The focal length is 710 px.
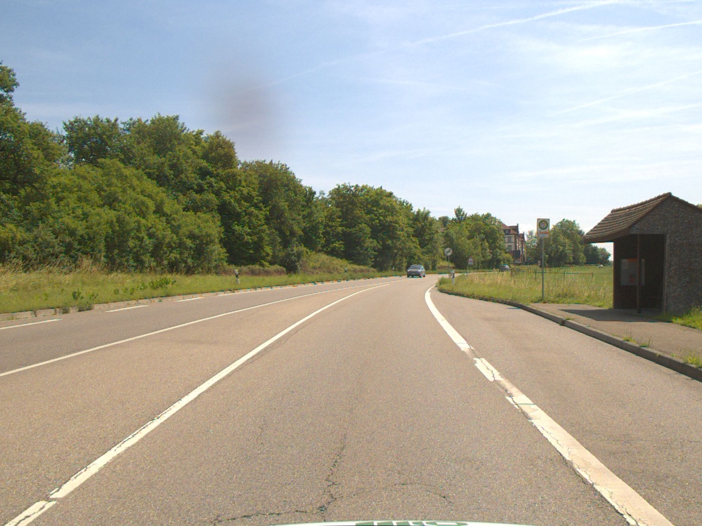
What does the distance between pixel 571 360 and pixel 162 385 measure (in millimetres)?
6481

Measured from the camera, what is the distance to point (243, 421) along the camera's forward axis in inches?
274

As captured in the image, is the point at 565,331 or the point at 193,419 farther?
the point at 565,331

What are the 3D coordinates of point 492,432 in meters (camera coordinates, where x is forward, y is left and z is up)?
(6.61, -1.33, -1.52)

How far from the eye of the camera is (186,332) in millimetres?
16143

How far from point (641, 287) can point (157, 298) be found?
1793 centimetres

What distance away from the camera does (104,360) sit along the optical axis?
37.9ft

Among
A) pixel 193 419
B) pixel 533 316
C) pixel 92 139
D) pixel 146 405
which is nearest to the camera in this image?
pixel 193 419

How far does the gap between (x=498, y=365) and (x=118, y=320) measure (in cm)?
1227

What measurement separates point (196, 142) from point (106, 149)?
12735 mm

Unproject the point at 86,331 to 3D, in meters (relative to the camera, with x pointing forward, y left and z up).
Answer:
(16.53, 6.08, -1.49)

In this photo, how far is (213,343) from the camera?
45.5 ft

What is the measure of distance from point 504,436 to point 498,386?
2682 millimetres

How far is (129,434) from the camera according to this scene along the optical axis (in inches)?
256

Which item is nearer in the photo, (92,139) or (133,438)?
(133,438)

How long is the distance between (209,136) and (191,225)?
833 inches

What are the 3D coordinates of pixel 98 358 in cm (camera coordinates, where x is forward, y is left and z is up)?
(1165, 409, -148)

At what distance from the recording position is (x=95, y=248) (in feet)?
122

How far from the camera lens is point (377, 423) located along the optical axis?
6979mm

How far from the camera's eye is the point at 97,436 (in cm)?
636

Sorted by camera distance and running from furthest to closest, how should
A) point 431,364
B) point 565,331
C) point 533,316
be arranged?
point 533,316
point 565,331
point 431,364

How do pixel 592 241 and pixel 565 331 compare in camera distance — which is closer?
pixel 565 331

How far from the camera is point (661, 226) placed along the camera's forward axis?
722 inches
